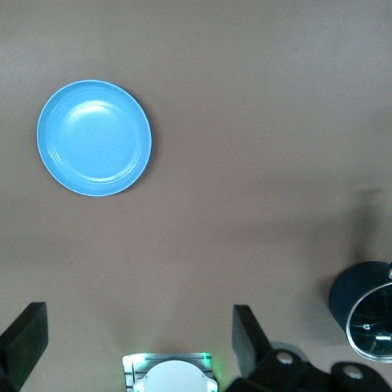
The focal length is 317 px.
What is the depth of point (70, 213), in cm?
60.9
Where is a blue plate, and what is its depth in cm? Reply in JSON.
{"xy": [95, 136], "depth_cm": 56.1}
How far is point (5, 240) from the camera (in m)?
0.628
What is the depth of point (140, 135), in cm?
55.5
